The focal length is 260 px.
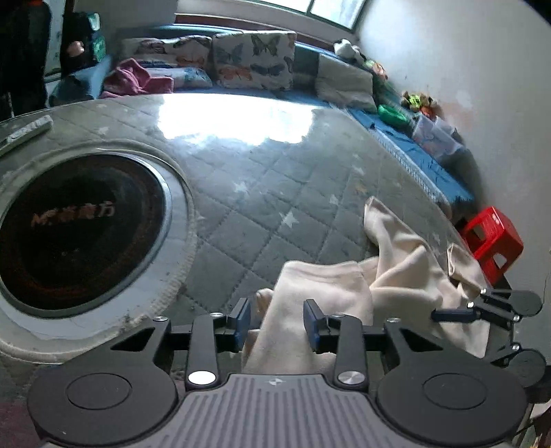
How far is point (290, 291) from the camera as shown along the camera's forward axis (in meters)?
0.196

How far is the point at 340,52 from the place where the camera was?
5.722ft

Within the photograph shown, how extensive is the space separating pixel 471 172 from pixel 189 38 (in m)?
2.230

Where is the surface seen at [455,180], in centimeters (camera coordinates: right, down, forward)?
(129.6, -44.4, 150.3)

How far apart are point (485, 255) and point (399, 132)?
1.158 meters

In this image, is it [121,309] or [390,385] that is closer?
[390,385]

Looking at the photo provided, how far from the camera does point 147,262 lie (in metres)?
0.214

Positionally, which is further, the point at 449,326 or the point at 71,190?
the point at 449,326

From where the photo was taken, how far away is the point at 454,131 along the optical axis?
146.7 cm

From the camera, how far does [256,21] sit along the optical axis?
1.725 m

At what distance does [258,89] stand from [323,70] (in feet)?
2.121

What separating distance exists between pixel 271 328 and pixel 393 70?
2.743 m

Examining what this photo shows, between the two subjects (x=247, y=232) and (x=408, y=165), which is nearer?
(x=247, y=232)

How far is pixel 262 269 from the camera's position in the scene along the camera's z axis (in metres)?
0.244

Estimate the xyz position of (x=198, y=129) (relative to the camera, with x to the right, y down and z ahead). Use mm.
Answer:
(-126, -180, 370)

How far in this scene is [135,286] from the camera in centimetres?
19.6

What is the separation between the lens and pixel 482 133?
1.358 metres
